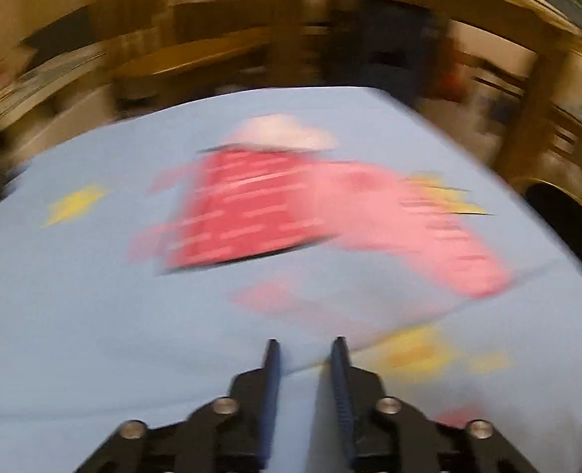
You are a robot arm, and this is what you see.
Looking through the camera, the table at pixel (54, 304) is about 0.14 meters away.
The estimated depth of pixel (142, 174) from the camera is 0.23 meters.
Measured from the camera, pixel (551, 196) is 0.31 meters away.
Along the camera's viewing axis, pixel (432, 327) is 0.13 meters out.
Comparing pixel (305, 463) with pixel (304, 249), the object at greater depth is pixel (304, 249).
